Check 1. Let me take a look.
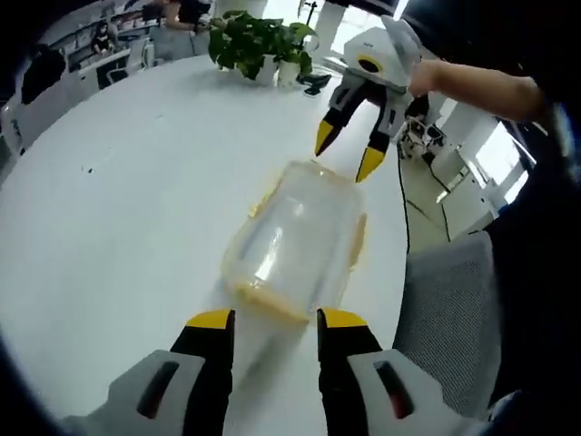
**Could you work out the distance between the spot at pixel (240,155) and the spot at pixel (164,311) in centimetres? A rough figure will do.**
27 centimetres

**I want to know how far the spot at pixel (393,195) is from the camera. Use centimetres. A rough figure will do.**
40 centimetres

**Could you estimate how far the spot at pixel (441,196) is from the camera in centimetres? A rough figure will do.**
239 centimetres

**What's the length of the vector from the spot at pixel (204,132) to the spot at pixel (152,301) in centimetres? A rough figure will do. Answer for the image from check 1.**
32 centimetres

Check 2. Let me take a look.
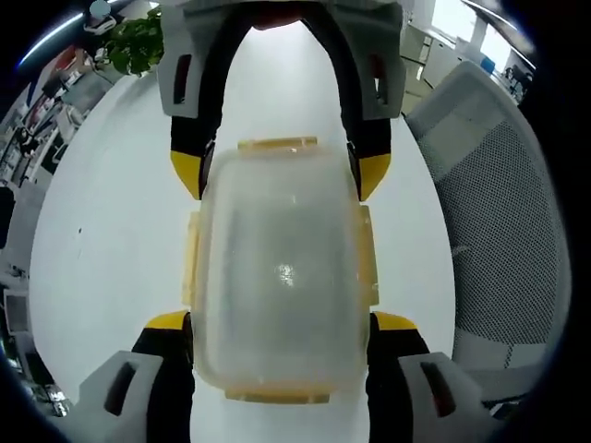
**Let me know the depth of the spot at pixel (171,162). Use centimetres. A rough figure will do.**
24 centimetres

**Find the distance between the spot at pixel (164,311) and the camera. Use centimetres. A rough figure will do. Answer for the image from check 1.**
16 centimetres

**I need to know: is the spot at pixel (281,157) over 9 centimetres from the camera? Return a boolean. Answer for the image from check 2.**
true

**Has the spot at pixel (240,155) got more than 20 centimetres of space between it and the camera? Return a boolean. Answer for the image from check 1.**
true

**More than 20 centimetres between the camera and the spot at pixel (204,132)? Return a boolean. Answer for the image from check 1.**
true

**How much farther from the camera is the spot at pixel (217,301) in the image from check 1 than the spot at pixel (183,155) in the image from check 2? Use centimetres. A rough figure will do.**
9 centimetres

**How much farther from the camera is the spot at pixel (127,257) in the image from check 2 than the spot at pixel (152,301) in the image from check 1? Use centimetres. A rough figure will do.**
3 centimetres

